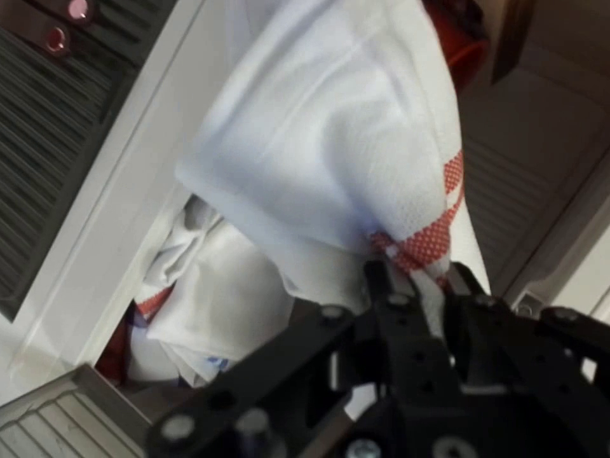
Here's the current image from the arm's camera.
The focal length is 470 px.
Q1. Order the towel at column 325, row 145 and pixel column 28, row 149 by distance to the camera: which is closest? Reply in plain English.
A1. It's the towel at column 325, row 145.

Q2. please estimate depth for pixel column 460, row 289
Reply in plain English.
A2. I'd estimate 138 millimeters.

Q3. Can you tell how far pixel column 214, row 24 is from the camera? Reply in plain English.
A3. 274 millimeters or so.

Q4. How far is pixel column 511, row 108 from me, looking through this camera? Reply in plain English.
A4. The depth is 470 millimeters.

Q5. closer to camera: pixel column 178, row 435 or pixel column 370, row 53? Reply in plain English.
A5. That would be pixel column 178, row 435.

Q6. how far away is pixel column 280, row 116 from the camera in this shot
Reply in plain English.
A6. 170 millimeters or so.

